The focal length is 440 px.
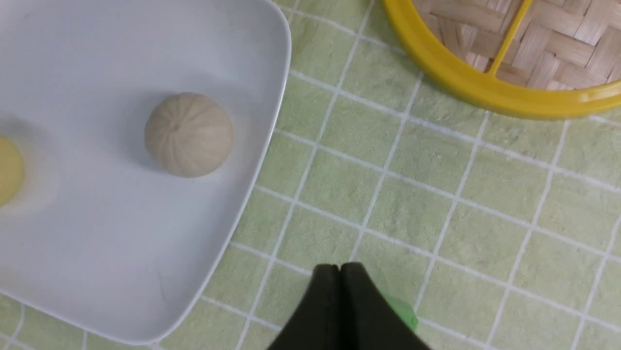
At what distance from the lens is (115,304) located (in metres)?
0.289

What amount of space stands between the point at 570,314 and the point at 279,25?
0.840 feet

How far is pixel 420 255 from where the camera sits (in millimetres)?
283

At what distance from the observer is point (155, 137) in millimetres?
262

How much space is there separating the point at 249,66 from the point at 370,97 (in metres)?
0.084

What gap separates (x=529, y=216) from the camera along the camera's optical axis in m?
0.280

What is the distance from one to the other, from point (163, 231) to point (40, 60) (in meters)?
0.150

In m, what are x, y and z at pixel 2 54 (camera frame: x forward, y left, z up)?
(0.311, 0.225, 0.091)

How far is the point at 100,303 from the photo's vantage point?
290 mm

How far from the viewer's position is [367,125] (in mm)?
293

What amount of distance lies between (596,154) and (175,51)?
0.284 meters

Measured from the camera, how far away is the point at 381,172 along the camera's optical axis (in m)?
0.290

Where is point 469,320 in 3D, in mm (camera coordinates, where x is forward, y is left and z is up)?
(277, -94, -86)

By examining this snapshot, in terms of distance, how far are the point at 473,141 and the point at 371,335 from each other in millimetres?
233

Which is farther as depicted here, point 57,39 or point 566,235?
point 57,39

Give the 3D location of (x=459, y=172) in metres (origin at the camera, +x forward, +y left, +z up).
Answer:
(0.286, -0.091, 0.007)

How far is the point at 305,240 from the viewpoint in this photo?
29.0cm

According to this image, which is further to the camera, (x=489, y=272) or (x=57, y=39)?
(x=57, y=39)

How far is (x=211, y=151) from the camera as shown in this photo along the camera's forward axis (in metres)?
0.267

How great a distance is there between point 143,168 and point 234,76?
87 mm
